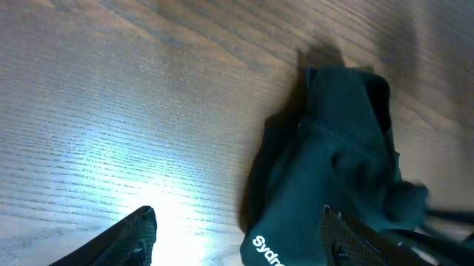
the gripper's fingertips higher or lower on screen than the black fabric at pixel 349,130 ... lower
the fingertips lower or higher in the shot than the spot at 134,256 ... higher
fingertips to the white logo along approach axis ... 9.1 cm
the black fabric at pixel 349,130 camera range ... 23.4 cm
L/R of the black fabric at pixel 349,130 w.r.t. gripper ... right
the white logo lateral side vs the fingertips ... right
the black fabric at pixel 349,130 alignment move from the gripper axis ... 10.9 cm right, then 2.8 cm down
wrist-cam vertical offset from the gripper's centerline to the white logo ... 13.2 cm down
